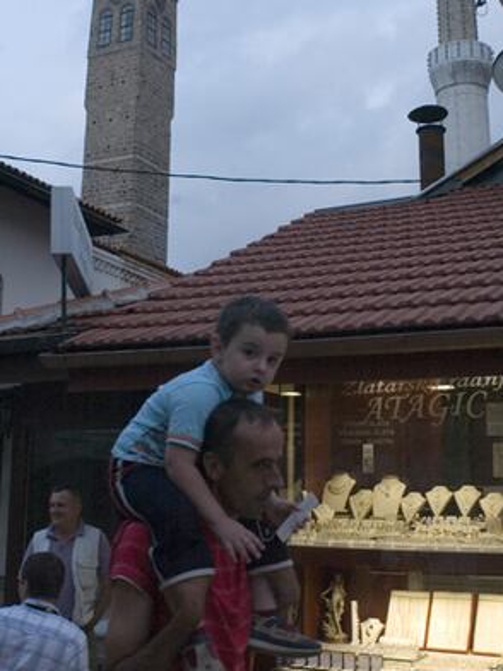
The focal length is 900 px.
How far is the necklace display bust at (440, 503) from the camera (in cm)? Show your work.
Opposite edges: (438, 485), (438, 517)
Real size: about 21.1 cm
Size in the image = 517 - 485 = 32 px
Depth = focal length * real size / size in the image = 900 * 21.1 / 32 = 593.4 cm
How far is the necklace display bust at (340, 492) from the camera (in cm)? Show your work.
Opposite edges: (349, 474), (334, 513)
Real size: about 29.0 cm
Size in the image = sqrt((349 - 334)^2 + (513 - 474)^2) = 42 px
Depth = focal length * real size / size in the image = 900 * 29.0 / 42 = 621.4 cm
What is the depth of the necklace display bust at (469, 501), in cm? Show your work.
Opposite edges: (467, 485), (467, 517)
Real size: about 21.5 cm
Size in the image = 517 - 485 = 32 px
Depth = focal length * real size / size in the image = 900 * 21.5 / 32 = 604.7 cm
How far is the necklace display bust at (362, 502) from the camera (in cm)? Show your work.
Opposite edges: (361, 488), (361, 520)
Real size: about 22.0 cm
Size in the image = 520 - 488 = 32 px
Depth = focal length * real size / size in the image = 900 * 22.0 / 32 = 618.8 cm
